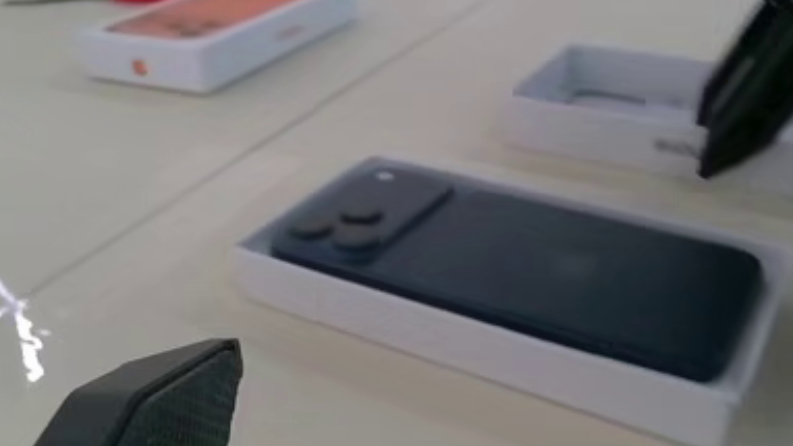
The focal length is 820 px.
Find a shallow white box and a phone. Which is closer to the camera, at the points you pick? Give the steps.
Shallow white box: pixel (194, 59), depth: about 45.4 cm
Phone: pixel (582, 281), depth: about 25.6 cm
Comparison: 25.6 < 45.4
Answer: phone
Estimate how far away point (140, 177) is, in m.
0.372
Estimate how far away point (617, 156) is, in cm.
37.2
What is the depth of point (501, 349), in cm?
24.0
